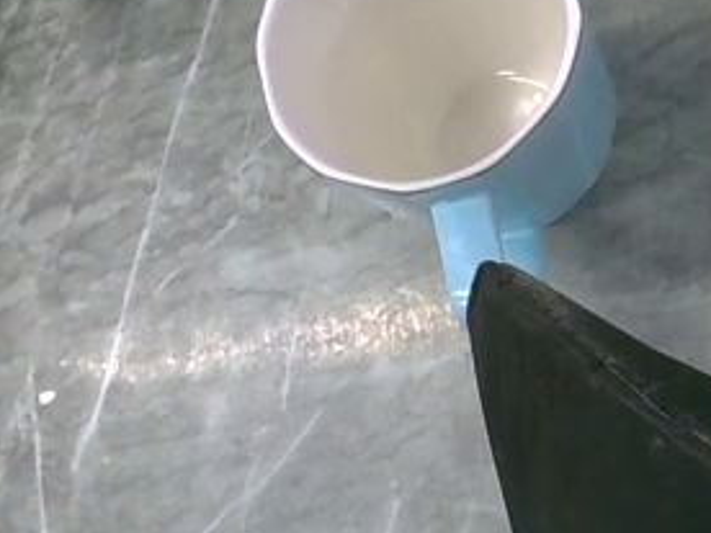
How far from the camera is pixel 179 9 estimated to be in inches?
16.28

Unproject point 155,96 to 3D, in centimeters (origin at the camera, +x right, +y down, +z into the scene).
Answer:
(-8.3, -7.1, 41.0)

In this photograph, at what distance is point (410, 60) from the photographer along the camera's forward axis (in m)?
0.322

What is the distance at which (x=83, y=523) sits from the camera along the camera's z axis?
1.287ft

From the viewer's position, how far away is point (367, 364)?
36.1 centimetres

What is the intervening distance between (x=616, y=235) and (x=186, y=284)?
159 millimetres

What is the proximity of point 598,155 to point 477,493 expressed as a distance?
116 millimetres

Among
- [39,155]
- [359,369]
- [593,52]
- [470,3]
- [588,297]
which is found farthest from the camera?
[39,155]

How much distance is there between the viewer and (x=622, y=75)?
34.4cm

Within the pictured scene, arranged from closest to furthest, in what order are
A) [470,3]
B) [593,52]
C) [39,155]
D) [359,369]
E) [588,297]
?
[593,52] < [470,3] < [588,297] < [359,369] < [39,155]

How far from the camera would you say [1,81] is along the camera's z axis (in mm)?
444

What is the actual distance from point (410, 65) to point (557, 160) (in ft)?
0.249

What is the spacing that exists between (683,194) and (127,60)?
0.227 m

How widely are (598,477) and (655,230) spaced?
9.52 inches

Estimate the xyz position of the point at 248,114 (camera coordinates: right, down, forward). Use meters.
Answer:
(-0.042, -0.060, 0.393)

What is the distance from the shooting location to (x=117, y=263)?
40.5 centimetres

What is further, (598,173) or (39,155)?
(39,155)

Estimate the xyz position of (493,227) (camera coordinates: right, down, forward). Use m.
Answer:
(0.032, -0.010, 0.248)

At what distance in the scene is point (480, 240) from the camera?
248mm

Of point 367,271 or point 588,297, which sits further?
point 367,271

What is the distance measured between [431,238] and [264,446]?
0.096m

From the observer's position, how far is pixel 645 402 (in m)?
0.097

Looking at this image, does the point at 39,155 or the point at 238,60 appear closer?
the point at 238,60
